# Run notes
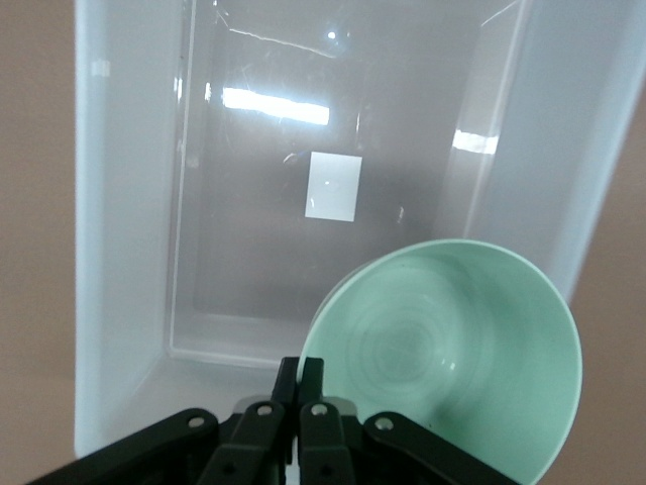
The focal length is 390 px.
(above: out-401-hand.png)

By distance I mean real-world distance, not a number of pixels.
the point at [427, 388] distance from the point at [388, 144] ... 161 millimeters
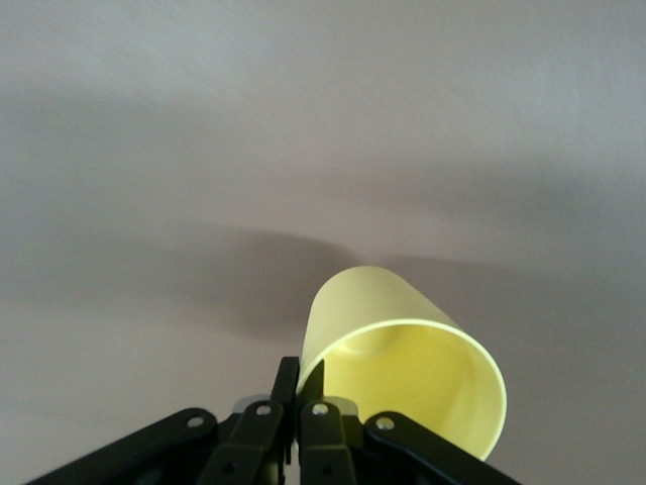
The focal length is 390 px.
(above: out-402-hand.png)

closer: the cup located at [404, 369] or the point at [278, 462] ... The point at [278, 462]
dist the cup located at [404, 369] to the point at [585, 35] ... 196 millimeters
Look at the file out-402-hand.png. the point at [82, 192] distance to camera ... 249 millimeters
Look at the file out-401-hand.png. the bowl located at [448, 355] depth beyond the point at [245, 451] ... 115 millimeters
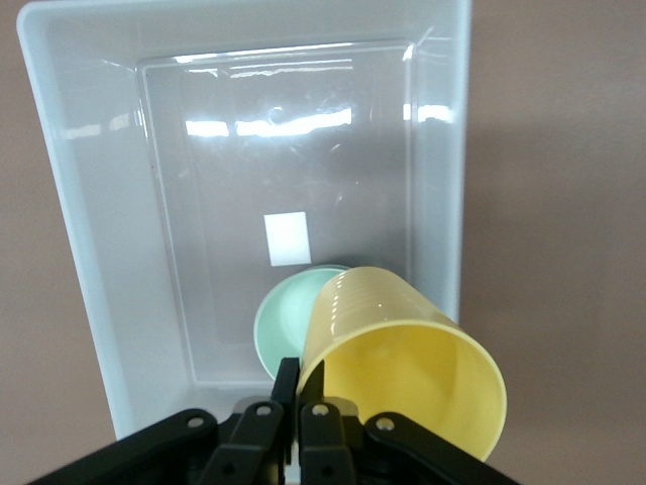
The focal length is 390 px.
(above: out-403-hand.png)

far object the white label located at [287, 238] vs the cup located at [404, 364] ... The white label
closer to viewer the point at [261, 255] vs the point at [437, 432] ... The point at [437, 432]
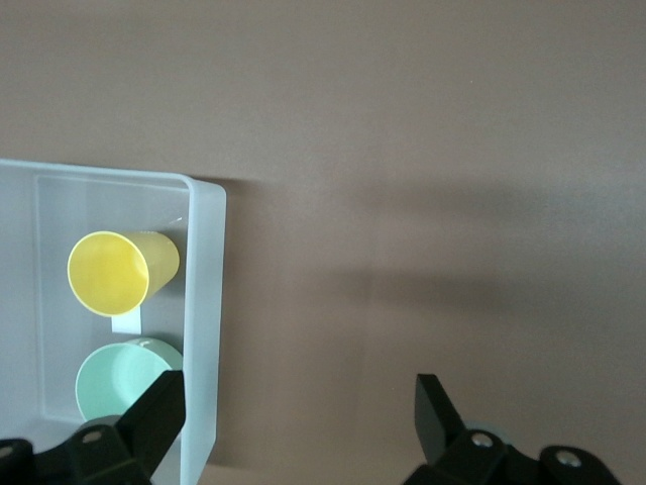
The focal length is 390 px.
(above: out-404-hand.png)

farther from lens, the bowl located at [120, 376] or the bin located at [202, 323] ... The bowl
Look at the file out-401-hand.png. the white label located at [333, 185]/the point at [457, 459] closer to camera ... The point at [457, 459]
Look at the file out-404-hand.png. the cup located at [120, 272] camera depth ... 394 millimeters
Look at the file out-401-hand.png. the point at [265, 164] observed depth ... 273 millimeters
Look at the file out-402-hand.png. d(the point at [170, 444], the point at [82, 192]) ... 208 millimeters
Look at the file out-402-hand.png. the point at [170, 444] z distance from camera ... 100 millimeters
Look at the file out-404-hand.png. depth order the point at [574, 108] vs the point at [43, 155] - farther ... The point at [43, 155]
